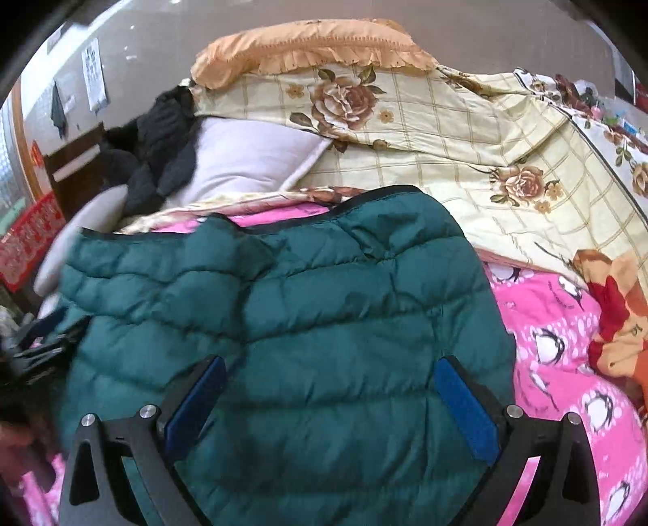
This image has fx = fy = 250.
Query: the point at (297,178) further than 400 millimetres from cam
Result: Yep.
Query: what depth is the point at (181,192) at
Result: ~48.6 centimetres.
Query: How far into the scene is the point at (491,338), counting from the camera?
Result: ~10.9 centimetres.
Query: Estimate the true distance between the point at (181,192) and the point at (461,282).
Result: ~59.3 centimetres.
